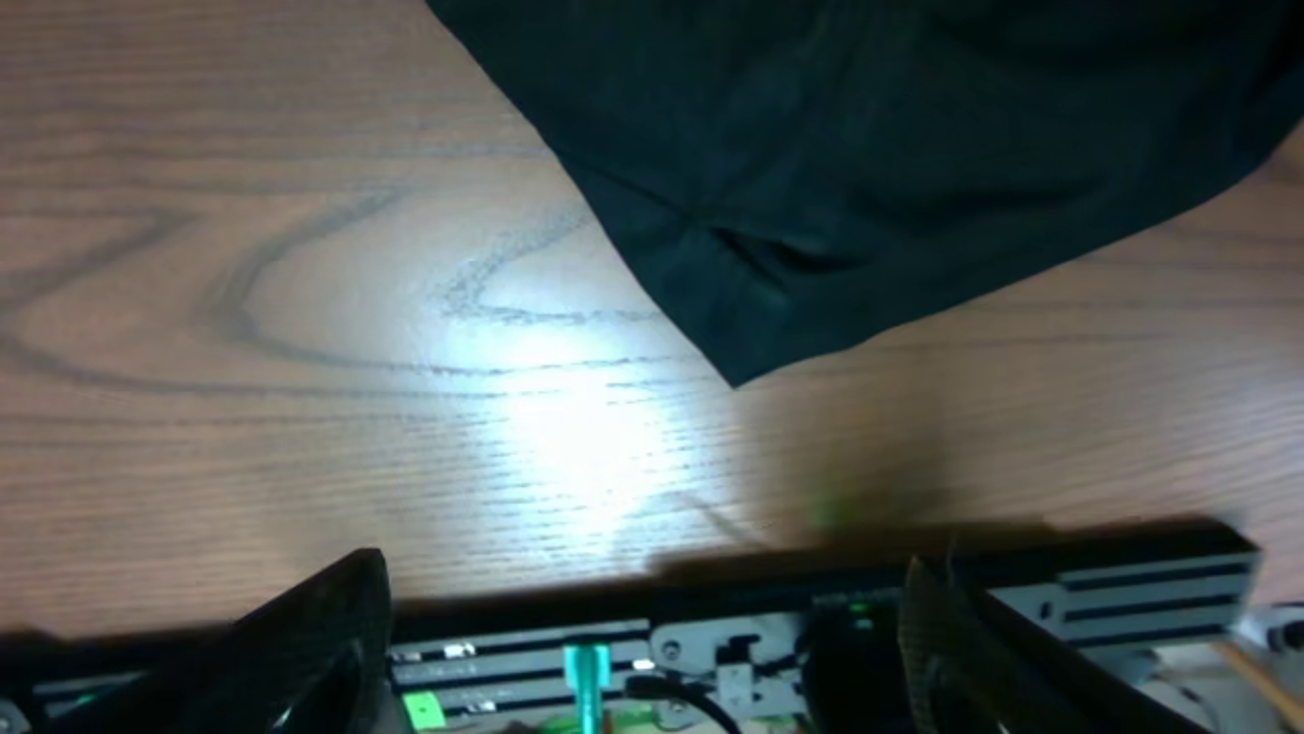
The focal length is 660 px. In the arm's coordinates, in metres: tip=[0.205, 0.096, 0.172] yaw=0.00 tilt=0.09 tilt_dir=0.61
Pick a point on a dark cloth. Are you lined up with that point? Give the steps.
Dark cloth: at (844, 160)
Where the gripper would land: (614, 280)
Offset right in the image ≈ 0.088 m
Offset up in the image ≈ 0.047 m
Image right, in the arm's axes = (cos(yaw), sin(yaw)) = (cos(0.00), sin(0.00)) = (1.000, 0.000)
Image up, in the arm's axes = (-sin(yaw), cos(yaw)) = (0.000, 1.000)
Move = offset right · image right + offset up · image up = 0.088 · (1.000, 0.000) + 0.047 · (0.000, 1.000) = (0.088, 0.047) m
Target = tip + move = (0.205, 0.096) + (0.088, 0.047) = (0.293, 0.143) m
Length of the move = √(0.088² + 0.047²) = 0.100 m
Lined up (within 0.02 m)? 0.100 ≥ 0.02, so no
